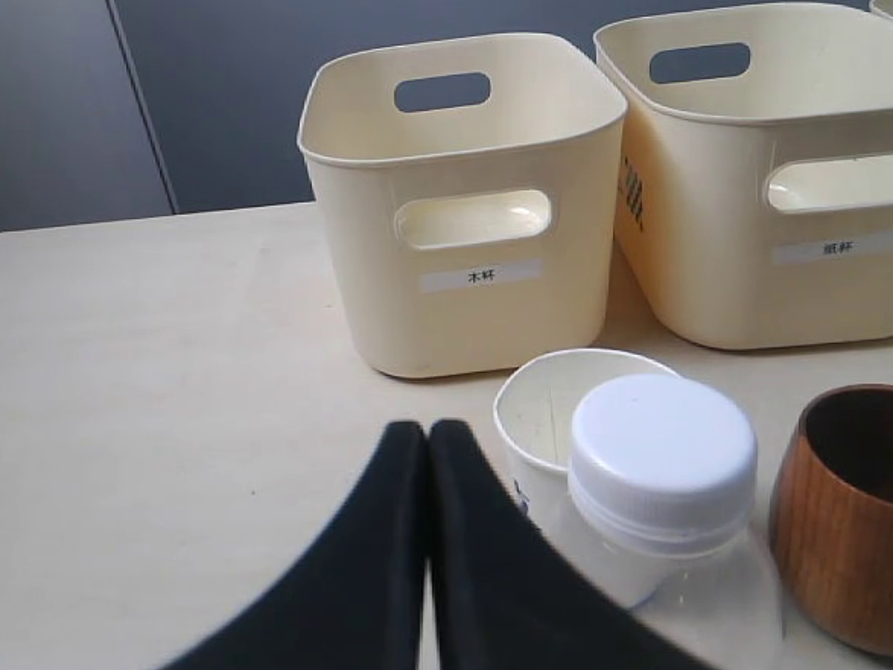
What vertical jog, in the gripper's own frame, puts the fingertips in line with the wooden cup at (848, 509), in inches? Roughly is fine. Down by 4 in.
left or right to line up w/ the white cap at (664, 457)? Right.
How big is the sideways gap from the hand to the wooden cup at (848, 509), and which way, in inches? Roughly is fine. Right by 6 in.
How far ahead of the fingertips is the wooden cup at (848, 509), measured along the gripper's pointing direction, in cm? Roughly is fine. 12 cm.
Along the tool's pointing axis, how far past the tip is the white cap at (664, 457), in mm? 88 mm.
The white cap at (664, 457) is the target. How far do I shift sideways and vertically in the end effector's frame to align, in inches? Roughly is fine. Right by 3 in; down by 2 in.
